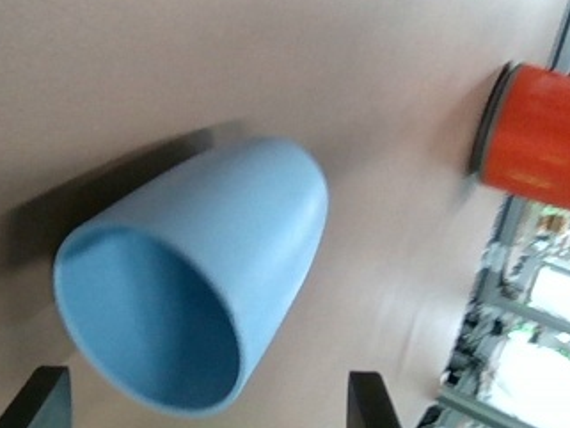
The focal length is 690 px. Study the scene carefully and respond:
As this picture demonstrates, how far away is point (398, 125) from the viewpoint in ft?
1.895

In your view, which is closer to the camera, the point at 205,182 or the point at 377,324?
the point at 205,182

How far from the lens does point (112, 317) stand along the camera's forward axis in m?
0.246

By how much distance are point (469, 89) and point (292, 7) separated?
49.9 centimetres

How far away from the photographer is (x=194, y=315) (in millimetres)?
259

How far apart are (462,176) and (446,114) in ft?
0.726

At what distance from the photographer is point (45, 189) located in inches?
8.94

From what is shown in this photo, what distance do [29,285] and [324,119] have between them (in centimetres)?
23.5

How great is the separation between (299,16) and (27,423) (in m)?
0.265

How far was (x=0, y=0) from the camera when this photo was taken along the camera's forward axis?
0.184 meters

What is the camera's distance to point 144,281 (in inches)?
10.14

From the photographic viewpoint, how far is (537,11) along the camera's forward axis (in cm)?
103.3

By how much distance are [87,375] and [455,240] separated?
0.853 m

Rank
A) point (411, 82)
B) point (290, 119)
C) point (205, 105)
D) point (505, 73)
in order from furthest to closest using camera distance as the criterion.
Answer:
point (505, 73), point (411, 82), point (290, 119), point (205, 105)

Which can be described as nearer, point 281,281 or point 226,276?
point 226,276

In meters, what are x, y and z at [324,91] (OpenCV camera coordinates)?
(0.023, -0.074, 0.411)

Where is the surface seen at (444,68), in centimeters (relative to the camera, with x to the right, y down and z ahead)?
(15.1, -13.9, 65.3)

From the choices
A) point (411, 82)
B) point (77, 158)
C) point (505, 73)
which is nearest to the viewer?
point (77, 158)

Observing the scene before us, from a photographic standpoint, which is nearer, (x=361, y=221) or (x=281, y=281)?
(x=281, y=281)

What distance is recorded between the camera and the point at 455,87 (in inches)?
28.39

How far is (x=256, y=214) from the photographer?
0.778 feet

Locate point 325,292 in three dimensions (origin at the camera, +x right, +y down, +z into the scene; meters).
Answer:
(0.032, 0.061, 0.556)

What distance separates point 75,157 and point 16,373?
0.271 ft
